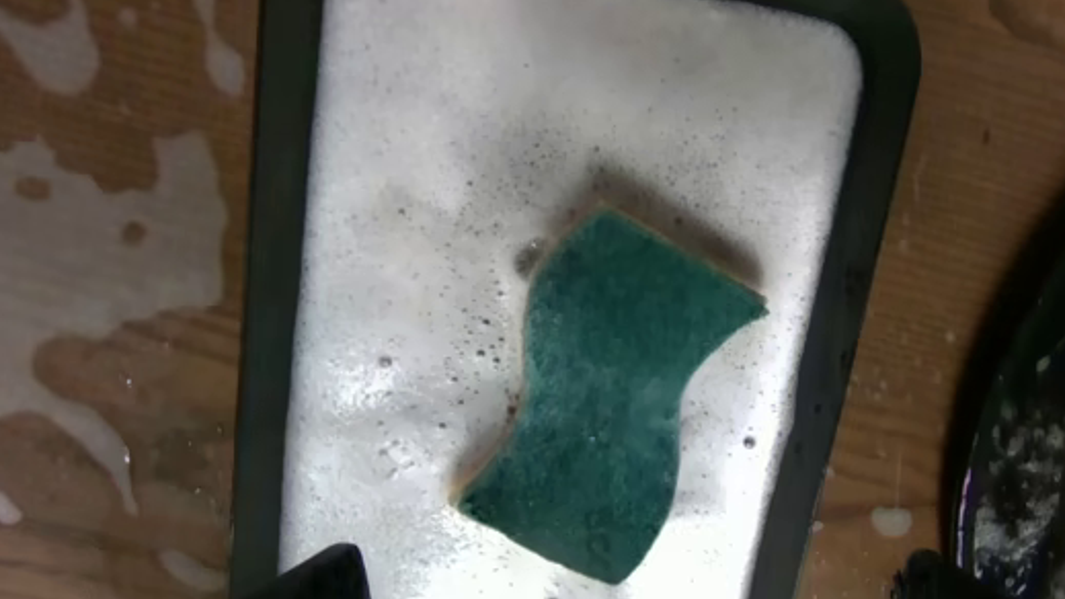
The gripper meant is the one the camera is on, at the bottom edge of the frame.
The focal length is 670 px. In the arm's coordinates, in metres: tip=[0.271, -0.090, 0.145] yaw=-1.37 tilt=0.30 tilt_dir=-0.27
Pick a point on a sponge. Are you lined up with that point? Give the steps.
Sponge: at (612, 388)
Spot straight below the gripper: (576, 375)
Gap right in the picture ~ 0.012 m
Gap up in the picture ~ -0.005 m
Picture right, in the arm's axes = (cos(yaw), sin(yaw)) = (cos(-1.37), sin(-1.37)) = (0.199, -0.980)
Picture up, in the arm's axes = (-sin(yaw), cos(yaw)) = (0.980, 0.199)
Move = gap right * picture right + gap up * picture up = 0.012 * (0.199, -0.980) + (-0.005) * (0.980, 0.199) = (-0.003, -0.013) m
Goal = tip + move = (0.271, -0.090) + (-0.003, -0.013) = (0.268, -0.103) m
Length of the move = sqrt((-0.003)**2 + (-0.013)**2) = 0.013 m
Lined up (within 0.02 m)? 0.013 < 0.02, so yes
